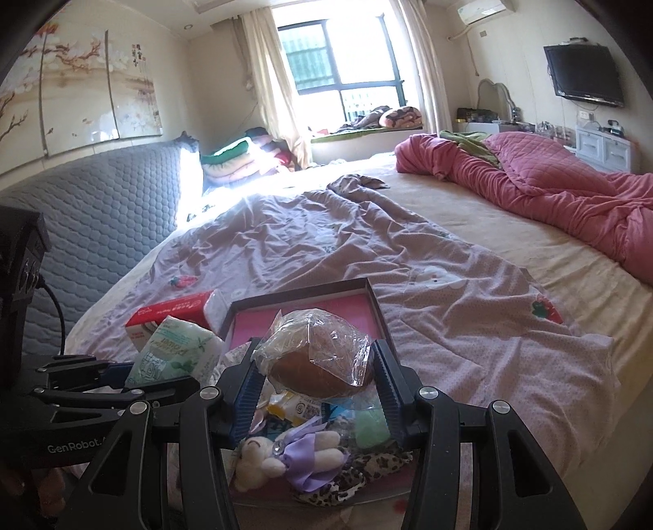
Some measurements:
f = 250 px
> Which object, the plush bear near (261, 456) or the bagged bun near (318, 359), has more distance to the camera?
the plush bear
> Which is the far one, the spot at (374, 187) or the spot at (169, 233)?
the spot at (169, 233)
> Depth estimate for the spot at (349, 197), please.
approximately 793 mm
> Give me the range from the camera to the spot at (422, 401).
approximately 70 mm
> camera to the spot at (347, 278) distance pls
approximately 437 mm
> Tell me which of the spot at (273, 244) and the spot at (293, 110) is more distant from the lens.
the spot at (293, 110)
